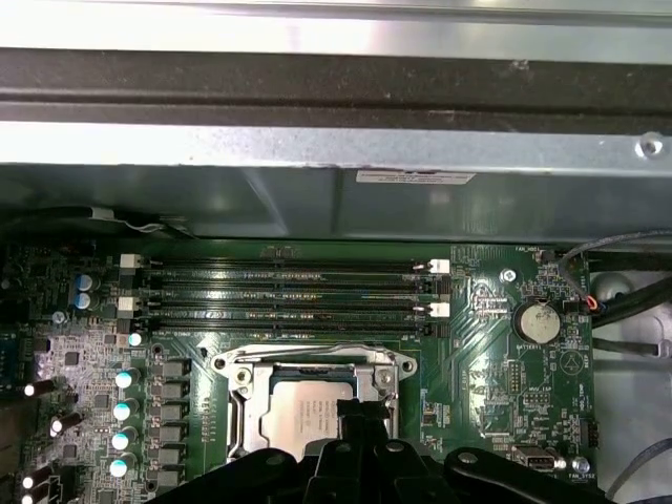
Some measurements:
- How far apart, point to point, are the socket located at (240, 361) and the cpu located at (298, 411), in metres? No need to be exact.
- About 0.04 m
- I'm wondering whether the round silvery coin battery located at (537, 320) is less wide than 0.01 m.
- No
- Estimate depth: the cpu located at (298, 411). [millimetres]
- About 199 mm
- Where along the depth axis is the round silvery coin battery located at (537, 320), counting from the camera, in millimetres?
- About 207 mm
